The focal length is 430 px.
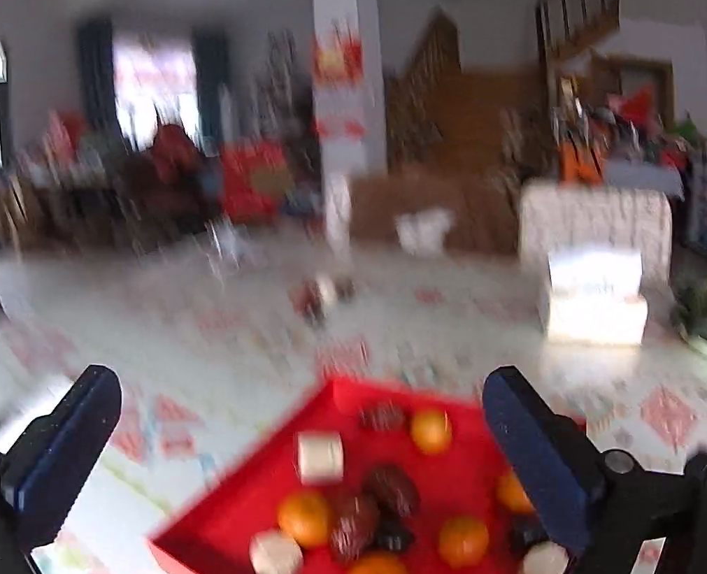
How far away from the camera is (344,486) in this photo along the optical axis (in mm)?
300

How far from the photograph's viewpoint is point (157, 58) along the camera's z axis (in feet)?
16.470

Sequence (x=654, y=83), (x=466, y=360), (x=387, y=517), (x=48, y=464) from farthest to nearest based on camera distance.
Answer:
(x=654, y=83)
(x=466, y=360)
(x=387, y=517)
(x=48, y=464)

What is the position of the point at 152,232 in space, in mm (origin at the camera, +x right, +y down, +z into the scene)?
(-1650, -431, 3255)

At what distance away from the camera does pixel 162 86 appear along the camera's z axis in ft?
17.052

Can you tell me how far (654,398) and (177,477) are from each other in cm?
45.9

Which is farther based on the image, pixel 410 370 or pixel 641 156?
pixel 641 156

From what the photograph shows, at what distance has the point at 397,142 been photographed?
3595 mm

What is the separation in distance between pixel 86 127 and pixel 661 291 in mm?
4723

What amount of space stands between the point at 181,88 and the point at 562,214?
608.1cm

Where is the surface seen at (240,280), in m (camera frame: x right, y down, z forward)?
(-0.194, -0.011, 0.724)

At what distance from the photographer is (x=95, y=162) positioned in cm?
320.2

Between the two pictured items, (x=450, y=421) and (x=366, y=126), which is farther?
(x=366, y=126)

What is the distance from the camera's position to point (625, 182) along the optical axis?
2.421 metres

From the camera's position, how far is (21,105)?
11.847ft

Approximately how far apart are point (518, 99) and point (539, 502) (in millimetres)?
4505

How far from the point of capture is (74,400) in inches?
3.06

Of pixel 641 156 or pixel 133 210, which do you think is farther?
pixel 133 210

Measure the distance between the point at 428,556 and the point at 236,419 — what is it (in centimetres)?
21.7

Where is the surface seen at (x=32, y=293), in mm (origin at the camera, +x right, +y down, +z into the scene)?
(-2264, 104, 2445)

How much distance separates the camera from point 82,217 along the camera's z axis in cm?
359.4

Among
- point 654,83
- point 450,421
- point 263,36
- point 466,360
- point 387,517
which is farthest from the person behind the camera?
point 263,36

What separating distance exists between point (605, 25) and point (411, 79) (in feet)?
8.261
